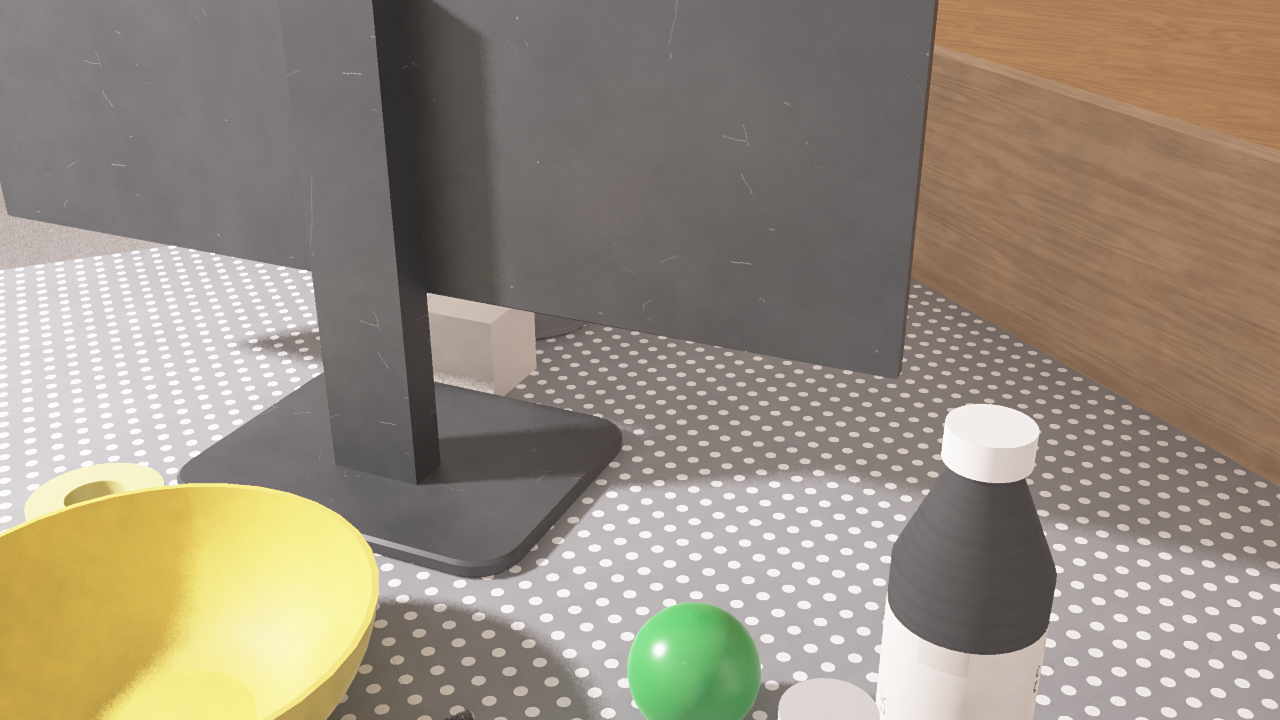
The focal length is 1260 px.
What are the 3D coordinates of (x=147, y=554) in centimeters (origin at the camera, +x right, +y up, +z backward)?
(-23.2, -9.2, -59.1)

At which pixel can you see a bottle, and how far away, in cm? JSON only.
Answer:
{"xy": [970, 581], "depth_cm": 41.3}

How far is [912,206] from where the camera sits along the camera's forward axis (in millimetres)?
546

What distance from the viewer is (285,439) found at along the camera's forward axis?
74.8 cm

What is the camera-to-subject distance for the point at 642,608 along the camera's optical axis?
2.023 ft

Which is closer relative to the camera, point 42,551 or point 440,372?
point 42,551

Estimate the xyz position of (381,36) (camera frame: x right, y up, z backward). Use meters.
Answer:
(-0.123, 0.154, -0.597)

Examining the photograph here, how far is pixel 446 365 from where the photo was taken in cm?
81.3

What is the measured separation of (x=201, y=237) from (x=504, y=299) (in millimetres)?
201

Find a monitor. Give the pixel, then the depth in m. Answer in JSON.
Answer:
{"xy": [486, 197], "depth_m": 0.636}

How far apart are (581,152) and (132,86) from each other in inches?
11.05

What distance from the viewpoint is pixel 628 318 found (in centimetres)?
63.0

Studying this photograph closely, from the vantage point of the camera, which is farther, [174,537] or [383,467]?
[383,467]

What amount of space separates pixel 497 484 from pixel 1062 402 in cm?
37.1

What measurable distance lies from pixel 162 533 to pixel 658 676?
25.2 cm

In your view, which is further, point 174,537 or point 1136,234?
point 1136,234

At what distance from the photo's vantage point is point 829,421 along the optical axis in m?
0.788

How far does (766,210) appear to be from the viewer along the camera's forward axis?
57.5 centimetres

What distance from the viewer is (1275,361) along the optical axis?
2.309 feet
